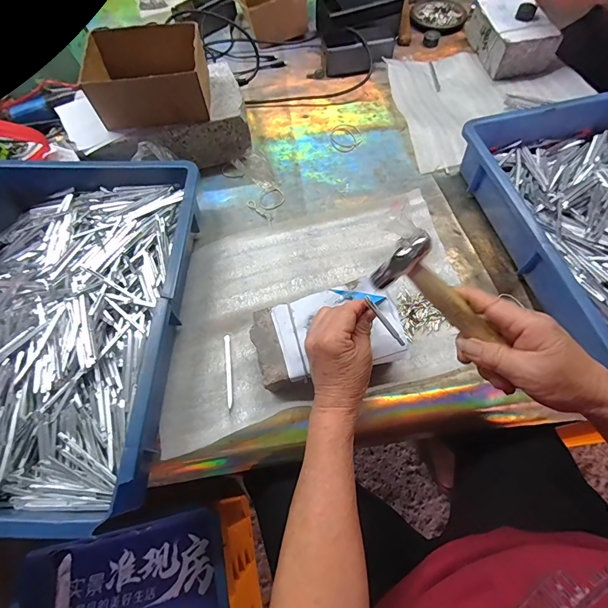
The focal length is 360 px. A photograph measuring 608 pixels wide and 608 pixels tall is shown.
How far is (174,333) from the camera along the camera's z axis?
0.435 metres

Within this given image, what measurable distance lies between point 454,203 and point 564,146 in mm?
186

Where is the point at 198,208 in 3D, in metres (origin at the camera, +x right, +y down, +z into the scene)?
(-0.157, -0.141, 0.527)

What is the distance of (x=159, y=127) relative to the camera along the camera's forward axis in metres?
0.499

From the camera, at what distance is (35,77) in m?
0.583

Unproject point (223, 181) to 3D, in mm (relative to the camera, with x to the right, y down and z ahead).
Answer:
(-127, -192, 560)

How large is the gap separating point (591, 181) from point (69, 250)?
0.696 meters

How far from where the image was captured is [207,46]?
2.281 ft

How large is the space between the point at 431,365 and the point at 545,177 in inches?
12.71

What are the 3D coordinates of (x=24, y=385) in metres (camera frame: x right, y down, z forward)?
(-0.288, 0.084, 0.367)

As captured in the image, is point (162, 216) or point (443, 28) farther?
point (443, 28)

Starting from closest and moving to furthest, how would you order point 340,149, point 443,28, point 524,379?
1. point 524,379
2. point 340,149
3. point 443,28

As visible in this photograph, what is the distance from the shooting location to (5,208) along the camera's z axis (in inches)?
19.24

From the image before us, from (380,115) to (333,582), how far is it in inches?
25.57

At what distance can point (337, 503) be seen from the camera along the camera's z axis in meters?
0.289

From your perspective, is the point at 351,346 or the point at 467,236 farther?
the point at 467,236

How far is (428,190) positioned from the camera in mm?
541

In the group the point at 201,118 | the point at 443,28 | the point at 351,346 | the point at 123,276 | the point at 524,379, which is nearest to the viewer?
the point at 524,379

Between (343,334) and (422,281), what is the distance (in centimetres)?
8.3

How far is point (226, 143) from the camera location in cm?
54.4

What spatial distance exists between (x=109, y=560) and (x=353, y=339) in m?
0.549

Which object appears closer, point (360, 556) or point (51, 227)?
point (360, 556)

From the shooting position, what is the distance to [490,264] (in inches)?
18.89
